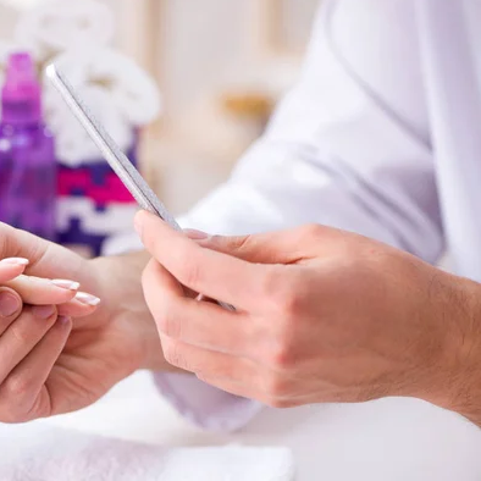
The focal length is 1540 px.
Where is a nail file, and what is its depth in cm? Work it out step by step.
Location: (112, 154)
Opposite edges: (47, 66), (232, 310)
Size in pixels = √((232 - 47)² + (310 - 66)²) = 306 px
Physical size ≈ 15.6 cm
Depth = focal length × physical size / size in pixels = 1540 × 15.6 / 306 = 78.5 cm
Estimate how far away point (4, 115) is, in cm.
114.9
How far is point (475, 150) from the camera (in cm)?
104.4
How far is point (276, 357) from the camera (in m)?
0.769
